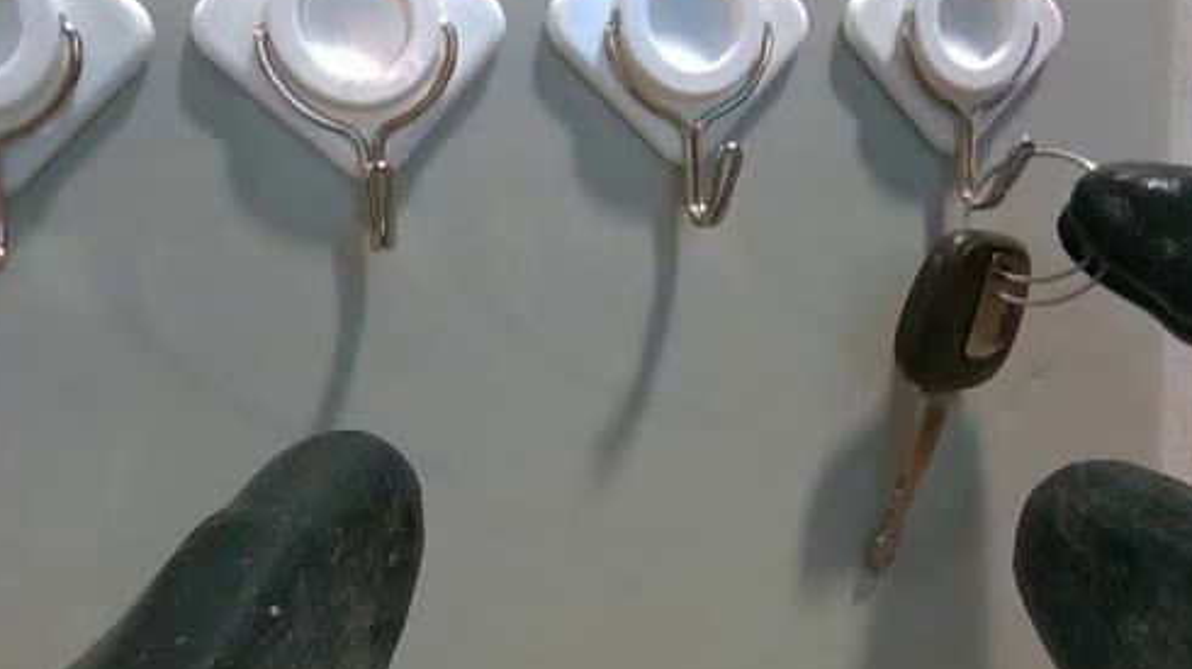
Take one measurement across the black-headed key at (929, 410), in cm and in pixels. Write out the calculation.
Physical size ≈ 7.7 cm
Edges: (876, 572), (989, 233)
Apparent size = √((989 - 876)² + (572 - 233)²) = 357 px
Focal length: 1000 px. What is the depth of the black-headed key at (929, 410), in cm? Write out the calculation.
Depth = focal length · physical size / apparent size = 1000 · 7.7 / 357 = 21.6 cm
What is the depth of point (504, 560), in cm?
19.3
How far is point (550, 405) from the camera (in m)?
0.191
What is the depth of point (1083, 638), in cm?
9.1
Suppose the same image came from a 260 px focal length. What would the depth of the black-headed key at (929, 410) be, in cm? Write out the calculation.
Depth = focal length · physical size / apparent size = 260 · 7.7 / 357 = 5.6 cm
